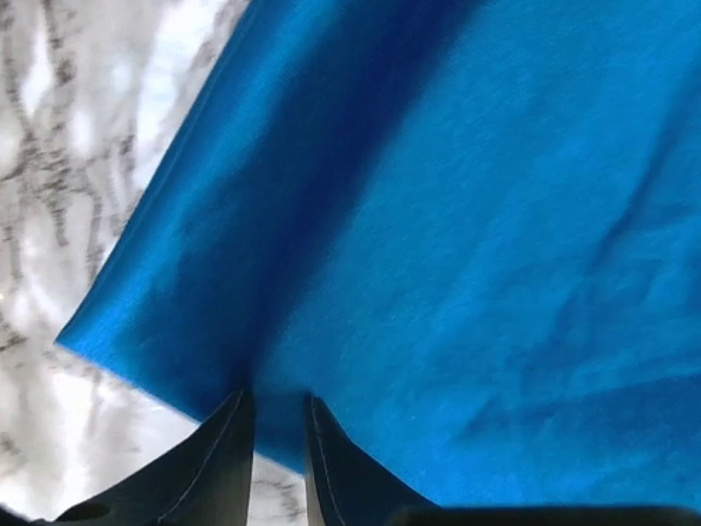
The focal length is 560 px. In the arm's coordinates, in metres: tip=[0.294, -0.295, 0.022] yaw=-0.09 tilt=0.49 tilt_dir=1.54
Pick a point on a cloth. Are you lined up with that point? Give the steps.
Cloth: at (448, 213)
Going straight down, the gripper lands at: (271, 408)
Error right in the image ≈ 0.042 m
Error up in the image ≈ 0.051 m
Image right, in the arm's axes = (cos(yaw), sin(yaw)) = (cos(-0.09), sin(-0.09)) = (0.996, -0.090)
Image up, in the arm's axes = (-sin(yaw), cos(yaw)) = (0.090, 0.996)
Move = error right * image right + error up * image up = 0.042 * (0.996, -0.090) + 0.051 * (0.090, 0.996) = (0.046, 0.047) m
Goal = tip + move = (0.294, -0.295) + (0.046, 0.047) = (0.340, -0.248) m
Distance to move = sqrt(0.046^2 + 0.047^2) = 0.066 m
Lined up (within 0.02 m)? 0.066 >= 0.02, so no
